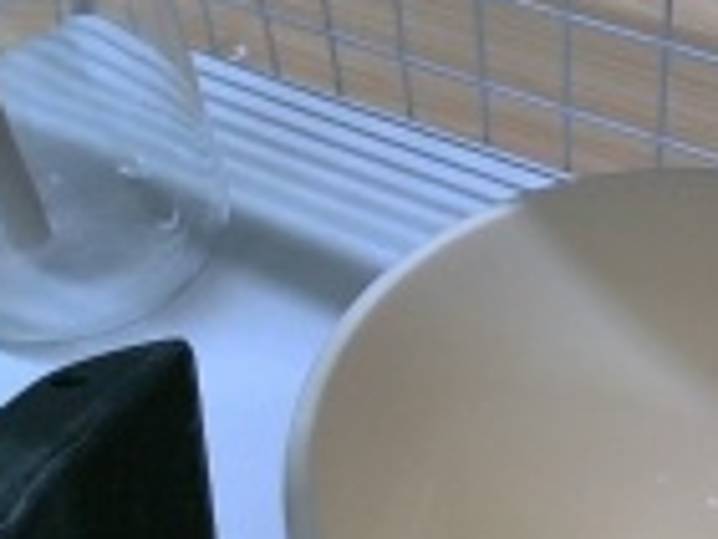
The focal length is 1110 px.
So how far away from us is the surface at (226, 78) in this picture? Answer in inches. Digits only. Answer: 13
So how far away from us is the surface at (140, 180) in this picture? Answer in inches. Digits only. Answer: 9
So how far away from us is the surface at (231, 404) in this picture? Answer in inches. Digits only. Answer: 9
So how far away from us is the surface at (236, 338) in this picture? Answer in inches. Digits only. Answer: 10
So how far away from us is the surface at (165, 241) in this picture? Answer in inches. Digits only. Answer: 10
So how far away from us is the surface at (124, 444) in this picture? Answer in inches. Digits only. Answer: 3
